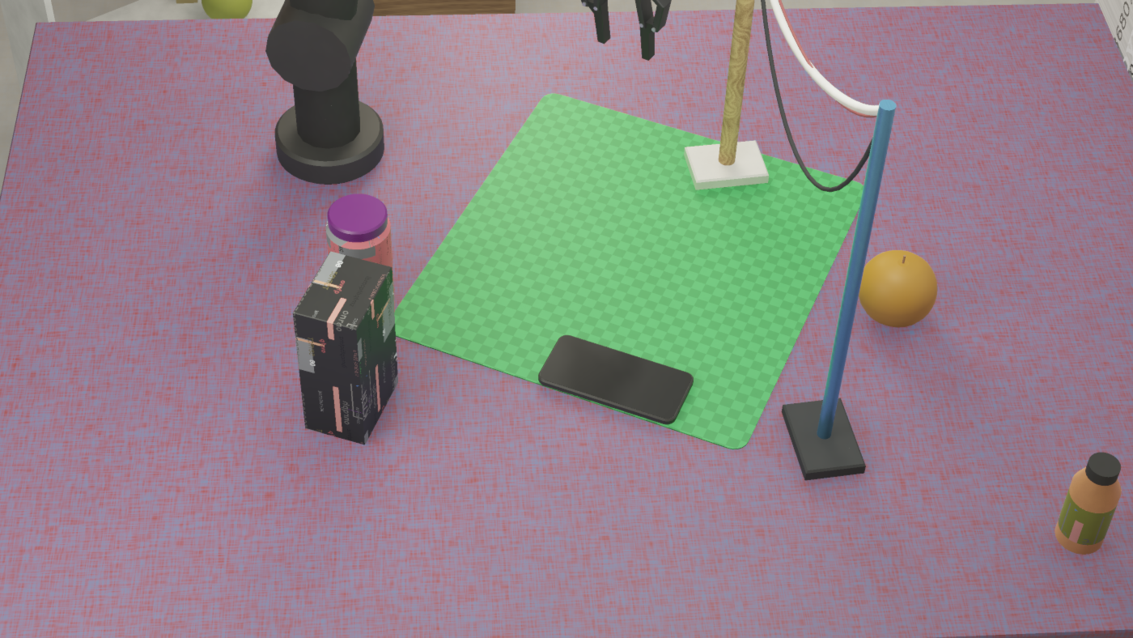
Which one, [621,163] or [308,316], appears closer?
[308,316]

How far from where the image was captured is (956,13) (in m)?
2.416

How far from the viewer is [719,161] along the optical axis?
217.8cm

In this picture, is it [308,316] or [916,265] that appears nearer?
[308,316]

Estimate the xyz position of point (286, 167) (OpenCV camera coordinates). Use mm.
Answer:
(-319, -173, 2160)

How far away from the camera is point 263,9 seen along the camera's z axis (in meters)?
3.004

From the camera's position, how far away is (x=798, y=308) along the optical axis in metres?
2.038

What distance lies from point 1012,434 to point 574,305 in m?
0.477

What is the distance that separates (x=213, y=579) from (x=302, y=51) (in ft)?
1.943

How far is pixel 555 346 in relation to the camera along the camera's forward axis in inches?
77.87

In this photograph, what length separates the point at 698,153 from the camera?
218.8cm

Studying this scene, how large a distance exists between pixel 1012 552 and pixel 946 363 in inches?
9.78

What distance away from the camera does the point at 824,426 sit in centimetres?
187.8

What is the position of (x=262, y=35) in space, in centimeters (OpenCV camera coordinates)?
(-37.6, -35.1, 234.4)

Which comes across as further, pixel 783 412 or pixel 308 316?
pixel 783 412

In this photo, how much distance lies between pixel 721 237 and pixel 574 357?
255 mm

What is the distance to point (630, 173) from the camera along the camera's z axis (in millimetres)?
2183
